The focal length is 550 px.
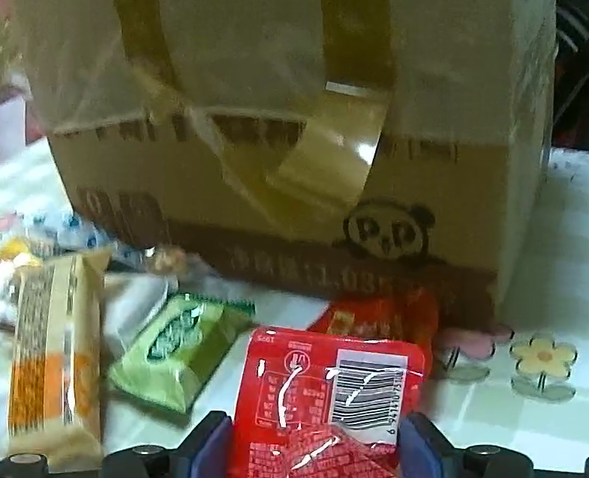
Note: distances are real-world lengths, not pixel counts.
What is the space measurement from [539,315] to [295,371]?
0.556 ft

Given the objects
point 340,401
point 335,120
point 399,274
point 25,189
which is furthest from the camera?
point 25,189

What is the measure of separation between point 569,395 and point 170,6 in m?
0.244

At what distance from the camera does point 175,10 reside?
0.775 feet

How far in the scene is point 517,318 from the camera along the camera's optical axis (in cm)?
25.4

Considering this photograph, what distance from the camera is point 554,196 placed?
1.137 ft

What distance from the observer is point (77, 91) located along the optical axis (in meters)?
0.298

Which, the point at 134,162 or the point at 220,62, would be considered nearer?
the point at 220,62

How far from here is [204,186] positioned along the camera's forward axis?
289mm

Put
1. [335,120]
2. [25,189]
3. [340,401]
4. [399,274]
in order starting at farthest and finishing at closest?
[25,189]
[399,274]
[335,120]
[340,401]

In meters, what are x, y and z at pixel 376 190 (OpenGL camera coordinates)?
(0.035, 0.021, -0.238)

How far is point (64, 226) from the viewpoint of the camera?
31.2 centimetres

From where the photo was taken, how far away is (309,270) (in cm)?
28.4

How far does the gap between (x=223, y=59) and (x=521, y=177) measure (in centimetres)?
14.1

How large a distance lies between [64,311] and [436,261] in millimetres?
173

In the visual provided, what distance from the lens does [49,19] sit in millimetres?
278

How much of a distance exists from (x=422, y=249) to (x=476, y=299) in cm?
3.4

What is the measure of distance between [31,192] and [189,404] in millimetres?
368

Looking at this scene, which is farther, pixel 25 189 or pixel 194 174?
pixel 25 189

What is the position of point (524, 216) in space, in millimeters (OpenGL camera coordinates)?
(114, 12, -263)

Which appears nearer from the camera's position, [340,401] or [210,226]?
[340,401]

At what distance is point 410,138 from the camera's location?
0.217 m

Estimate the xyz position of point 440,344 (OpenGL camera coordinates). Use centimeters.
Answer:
(6.8, -4.8, -25.0)
